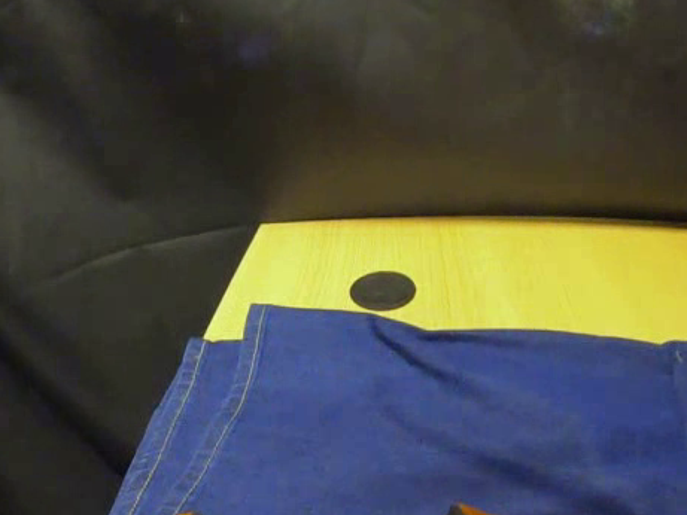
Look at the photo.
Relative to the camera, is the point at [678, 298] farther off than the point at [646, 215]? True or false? False
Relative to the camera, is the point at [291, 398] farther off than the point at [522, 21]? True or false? False
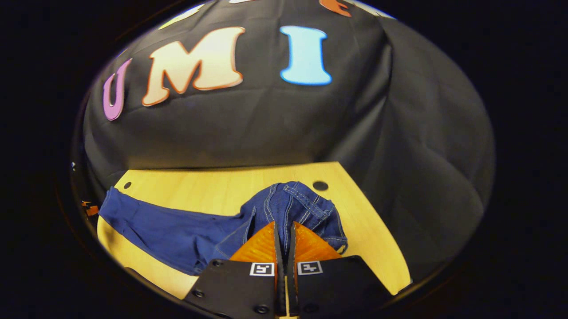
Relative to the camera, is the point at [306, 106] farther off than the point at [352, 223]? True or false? True
